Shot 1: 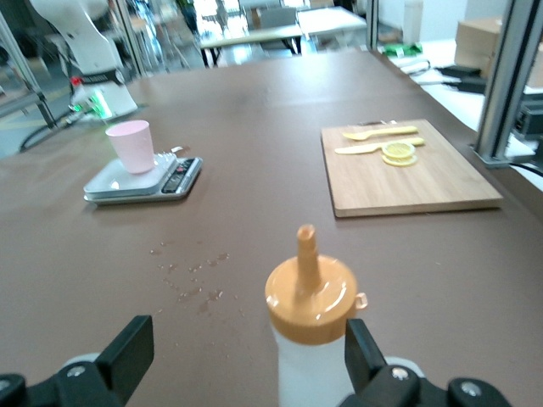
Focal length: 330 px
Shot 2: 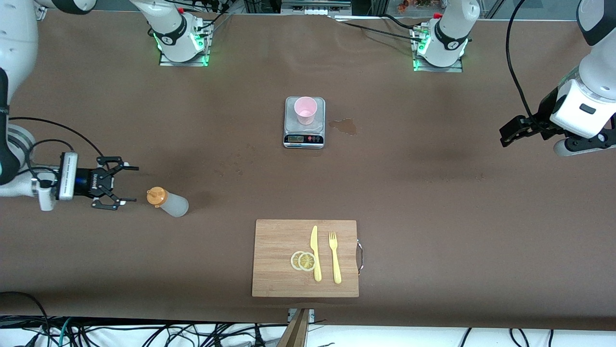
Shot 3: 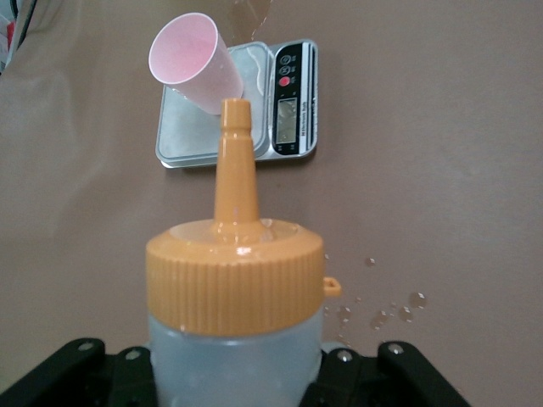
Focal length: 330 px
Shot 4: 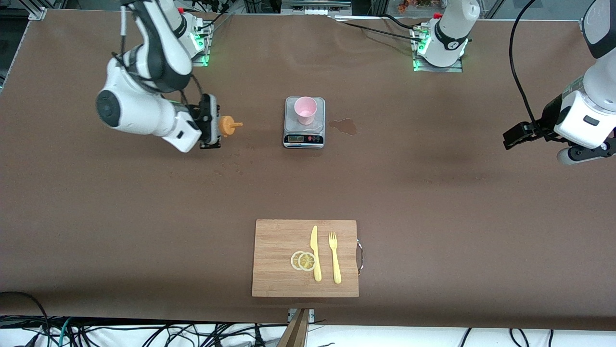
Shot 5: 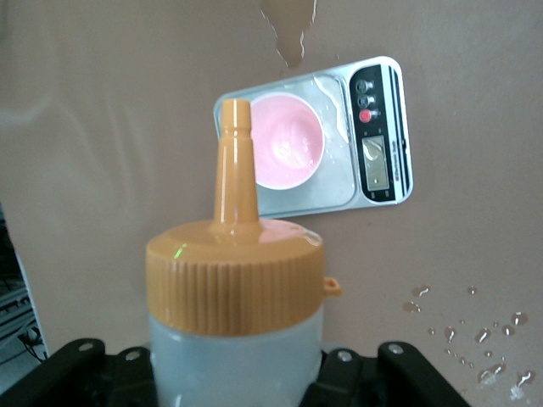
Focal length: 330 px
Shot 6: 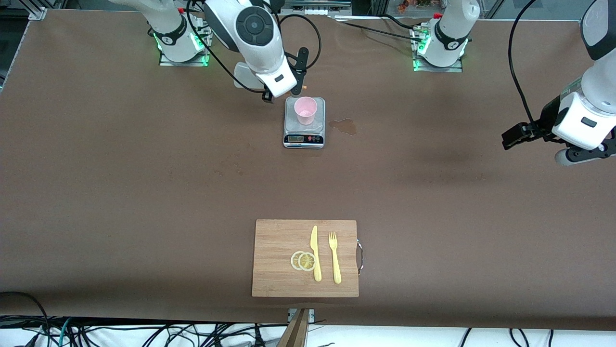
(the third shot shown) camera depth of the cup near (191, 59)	345 mm
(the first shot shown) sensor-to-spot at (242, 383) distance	308 mm
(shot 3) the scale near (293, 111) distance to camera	370 mm
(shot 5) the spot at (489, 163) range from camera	332 mm
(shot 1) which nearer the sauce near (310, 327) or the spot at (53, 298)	The sauce near (310, 327)
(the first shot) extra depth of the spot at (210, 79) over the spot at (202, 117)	447 mm
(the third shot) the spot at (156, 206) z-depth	432 mm
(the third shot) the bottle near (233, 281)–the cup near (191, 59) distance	328 mm
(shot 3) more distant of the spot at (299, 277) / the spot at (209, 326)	The spot at (299, 277)
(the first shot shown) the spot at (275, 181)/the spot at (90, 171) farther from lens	The spot at (90, 171)
